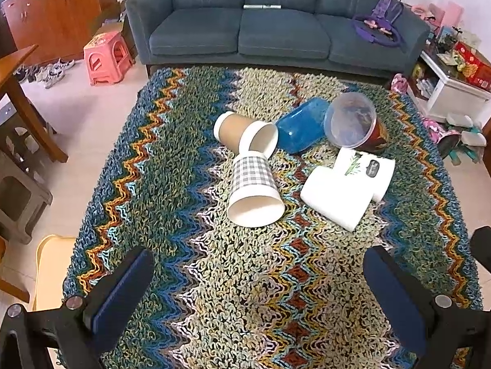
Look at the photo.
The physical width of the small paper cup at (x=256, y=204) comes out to 60 millimetres.
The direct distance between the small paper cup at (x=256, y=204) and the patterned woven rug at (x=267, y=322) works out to 158 millimetres.
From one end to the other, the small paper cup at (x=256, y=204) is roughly 102 millimetres.
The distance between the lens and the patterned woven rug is 262 millimetres.
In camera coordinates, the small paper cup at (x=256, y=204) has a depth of 344 millimetres.
